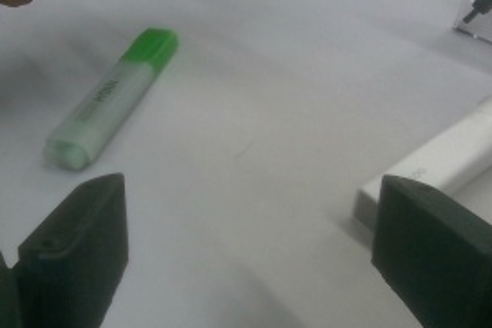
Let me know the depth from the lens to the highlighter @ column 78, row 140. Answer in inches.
7.4 inches
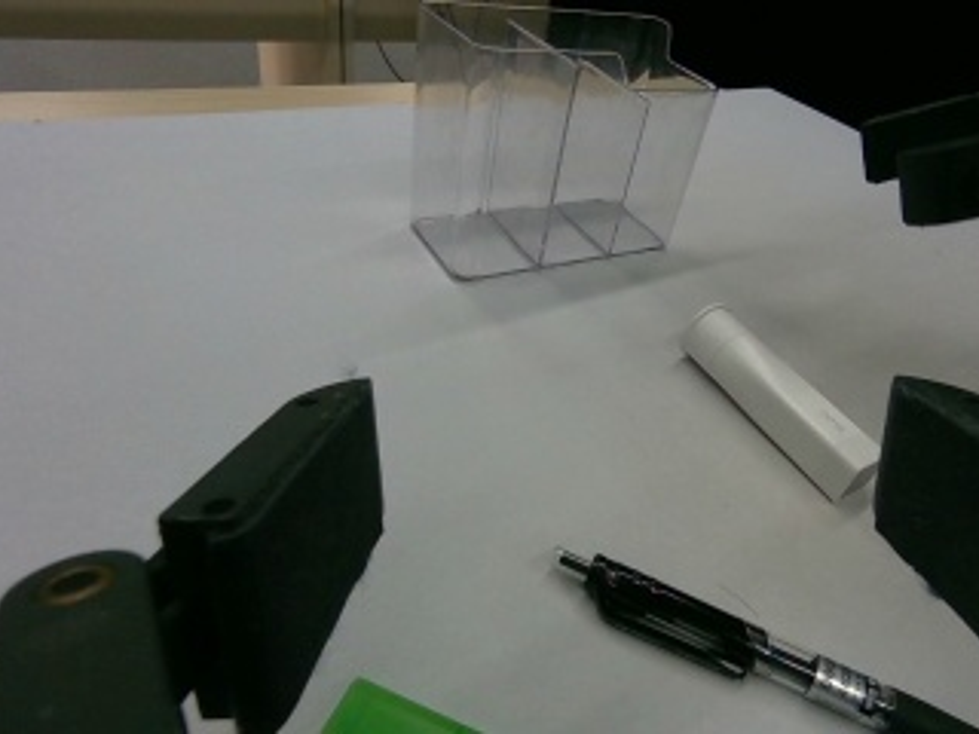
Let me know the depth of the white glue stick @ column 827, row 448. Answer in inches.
9.1 inches
